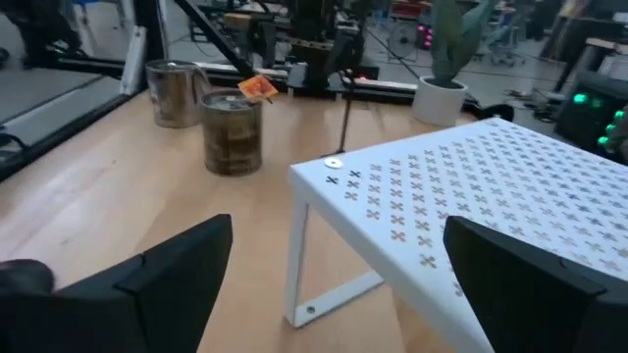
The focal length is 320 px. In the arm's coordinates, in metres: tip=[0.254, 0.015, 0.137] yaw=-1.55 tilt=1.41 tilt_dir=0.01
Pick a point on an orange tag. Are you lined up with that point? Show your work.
Orange tag: at (256, 87)
Going straight down, the gripper lands: below the image
Offset right in the image: about -0.082 m
Offset up in the image: about 0.326 m
Image right, in the arm's axes = (cos(yaw), sin(yaw)) = (cos(-1.55), sin(-1.55)) = (0.021, -1.000)
Image up, in the arm's axes = (-sin(yaw), cos(yaw)) = (1.000, 0.021)
Move = offset right * image right + offset up * image up = -0.082 * (0.021, -1.000) + 0.326 * (1.000, 0.021) = (0.324, 0.089) m
Target = tip + move = (0.254, 0.015) + (0.324, 0.089) = (0.578, 0.104) m
Distance to move = sqrt(0.324^2 + 0.089^2) = 0.336 m
Lined up (within 0.02 m)? 0.336 >= 0.02, so no
